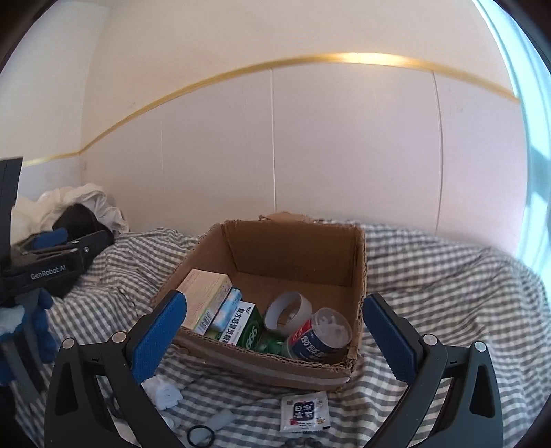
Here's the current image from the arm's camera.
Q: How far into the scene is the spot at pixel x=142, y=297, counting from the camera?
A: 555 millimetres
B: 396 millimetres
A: B
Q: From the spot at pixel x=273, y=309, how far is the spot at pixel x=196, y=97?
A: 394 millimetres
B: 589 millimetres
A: B
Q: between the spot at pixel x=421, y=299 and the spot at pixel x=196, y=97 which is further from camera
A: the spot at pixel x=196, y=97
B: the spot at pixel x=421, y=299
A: A
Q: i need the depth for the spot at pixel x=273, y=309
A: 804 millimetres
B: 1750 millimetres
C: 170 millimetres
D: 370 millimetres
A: D
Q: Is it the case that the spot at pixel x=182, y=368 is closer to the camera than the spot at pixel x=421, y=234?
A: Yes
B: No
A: A
